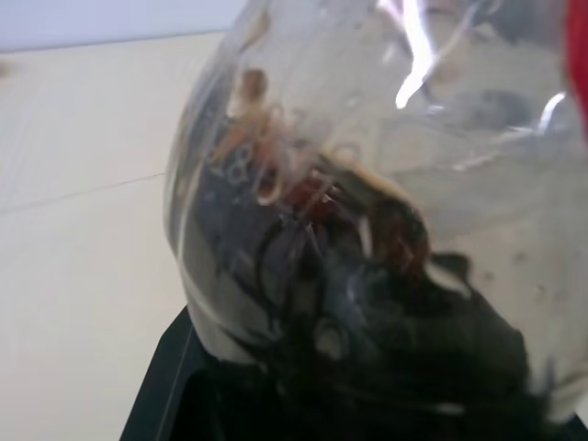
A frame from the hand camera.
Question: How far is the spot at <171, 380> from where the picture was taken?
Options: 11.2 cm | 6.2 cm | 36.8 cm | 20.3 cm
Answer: 6.2 cm

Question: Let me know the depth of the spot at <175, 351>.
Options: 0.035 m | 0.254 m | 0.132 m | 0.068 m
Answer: 0.068 m

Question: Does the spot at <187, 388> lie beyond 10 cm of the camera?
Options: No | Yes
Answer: No

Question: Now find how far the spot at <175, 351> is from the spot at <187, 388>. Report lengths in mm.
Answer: 7 mm

